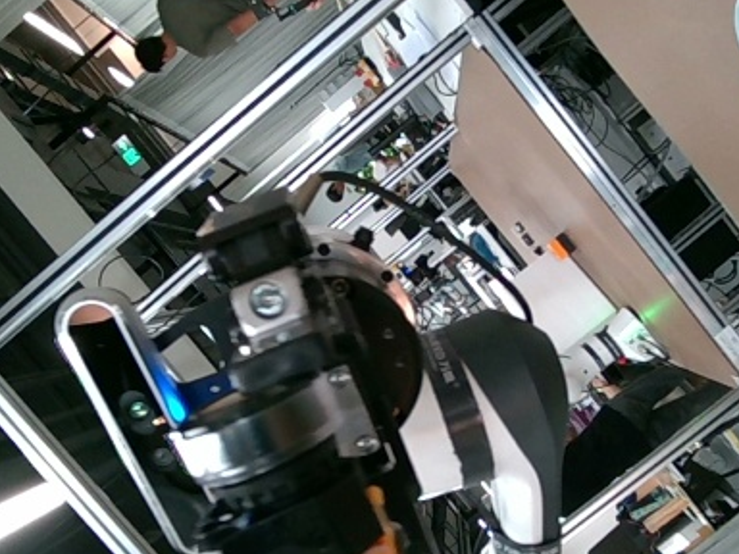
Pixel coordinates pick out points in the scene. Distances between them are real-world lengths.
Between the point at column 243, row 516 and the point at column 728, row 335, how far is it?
191.8 centimeters
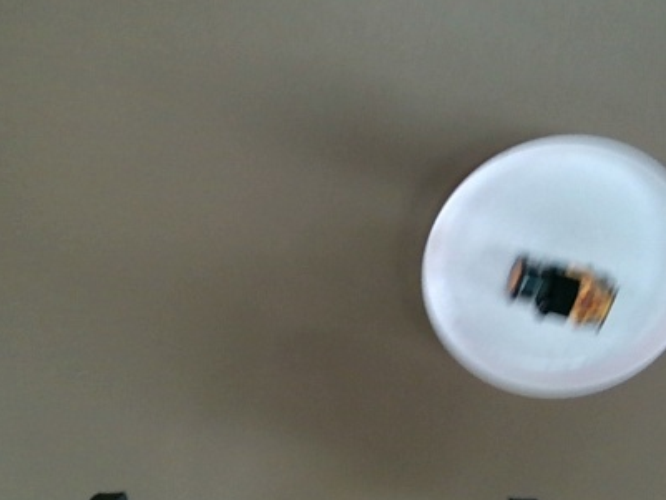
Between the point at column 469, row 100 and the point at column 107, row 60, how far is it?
25.4 centimeters
